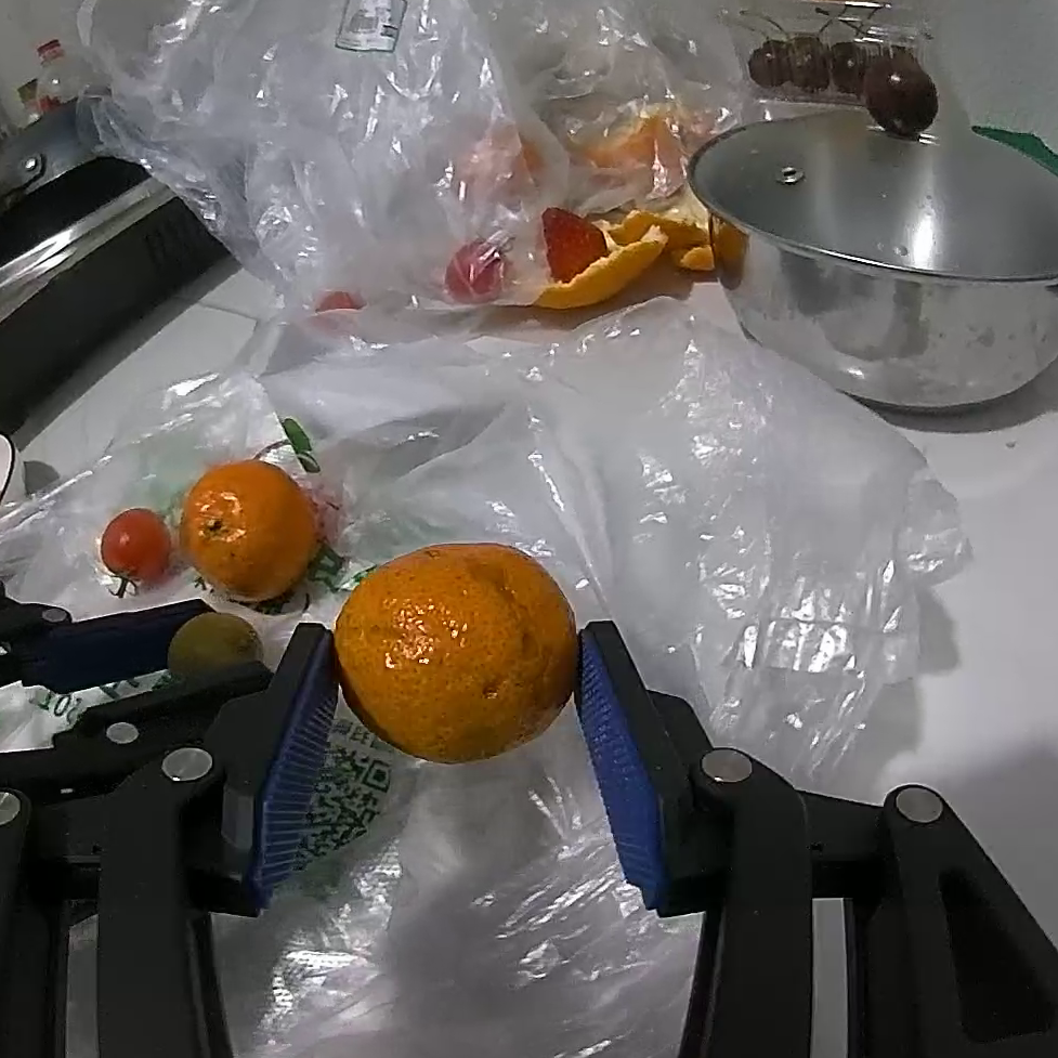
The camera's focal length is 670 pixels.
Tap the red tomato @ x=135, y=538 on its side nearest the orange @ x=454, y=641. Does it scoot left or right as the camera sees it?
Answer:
Left
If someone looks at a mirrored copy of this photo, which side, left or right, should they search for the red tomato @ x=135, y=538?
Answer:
Right
